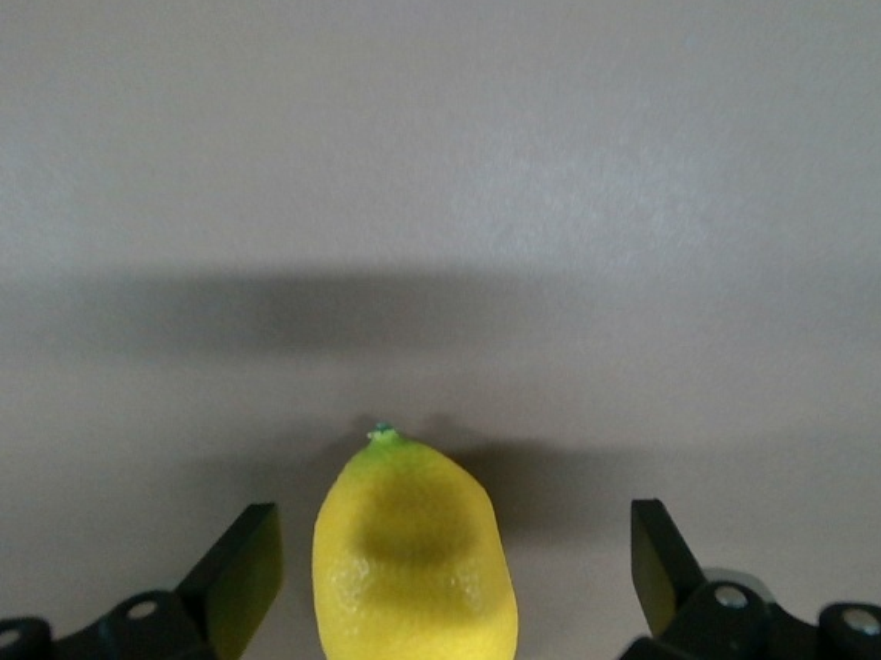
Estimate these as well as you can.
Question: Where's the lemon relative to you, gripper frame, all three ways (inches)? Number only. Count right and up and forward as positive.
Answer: [-0.5, -0.6, -0.1]

